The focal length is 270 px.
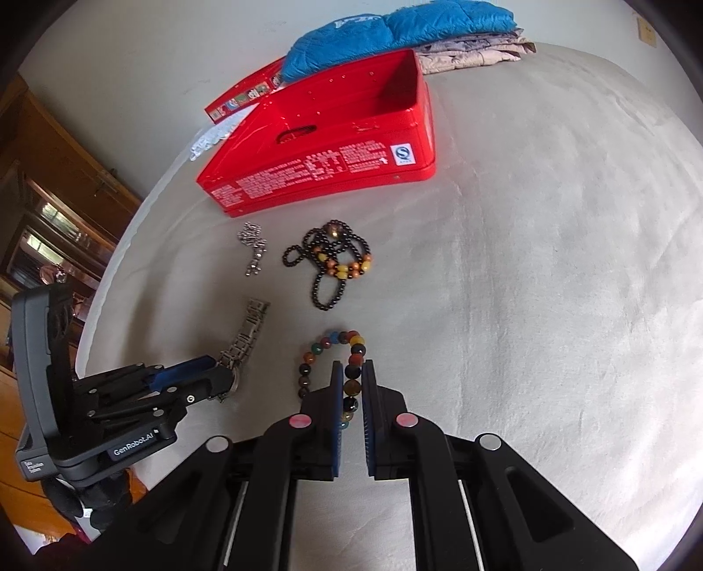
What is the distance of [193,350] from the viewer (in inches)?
8.97

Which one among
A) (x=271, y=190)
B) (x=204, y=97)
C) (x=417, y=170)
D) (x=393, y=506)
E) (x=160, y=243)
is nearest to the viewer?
(x=393, y=506)

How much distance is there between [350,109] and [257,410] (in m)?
0.398

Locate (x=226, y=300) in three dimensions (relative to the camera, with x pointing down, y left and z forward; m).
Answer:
(0.001, 0.118, 0.237)

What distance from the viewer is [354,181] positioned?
225 millimetres

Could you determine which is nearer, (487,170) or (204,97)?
(487,170)

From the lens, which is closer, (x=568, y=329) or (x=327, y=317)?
(x=568, y=329)

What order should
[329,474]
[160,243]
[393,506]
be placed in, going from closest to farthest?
[329,474]
[393,506]
[160,243]

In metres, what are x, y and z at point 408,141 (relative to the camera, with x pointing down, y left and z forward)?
(-0.120, -0.043, 0.177)

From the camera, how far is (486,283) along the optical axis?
0.152 metres

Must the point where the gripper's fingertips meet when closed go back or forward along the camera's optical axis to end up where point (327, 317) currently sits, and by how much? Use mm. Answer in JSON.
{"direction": "forward", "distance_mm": 57}

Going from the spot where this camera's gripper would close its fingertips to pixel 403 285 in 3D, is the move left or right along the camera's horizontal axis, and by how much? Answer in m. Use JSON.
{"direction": "right", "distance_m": 0.033}

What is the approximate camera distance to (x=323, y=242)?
0.686ft

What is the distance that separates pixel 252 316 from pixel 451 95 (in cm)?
35.4

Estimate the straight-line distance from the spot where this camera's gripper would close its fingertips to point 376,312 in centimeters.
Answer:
5.4

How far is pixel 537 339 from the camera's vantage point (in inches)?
4.98

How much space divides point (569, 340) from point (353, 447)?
0.141 meters

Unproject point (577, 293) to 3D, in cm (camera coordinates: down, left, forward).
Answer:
(-0.4, -14.0, 12.4)

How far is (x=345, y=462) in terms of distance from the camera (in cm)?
13.8

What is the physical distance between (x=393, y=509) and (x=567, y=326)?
14.5cm

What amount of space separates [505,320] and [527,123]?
0.229 m

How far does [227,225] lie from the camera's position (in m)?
0.298

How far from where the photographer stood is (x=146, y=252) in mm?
404

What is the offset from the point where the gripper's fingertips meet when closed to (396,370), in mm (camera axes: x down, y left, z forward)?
(5, -25, 23)

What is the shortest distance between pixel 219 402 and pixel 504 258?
23.6 centimetres

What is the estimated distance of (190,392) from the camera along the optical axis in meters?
0.143

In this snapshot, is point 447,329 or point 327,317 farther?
point 327,317
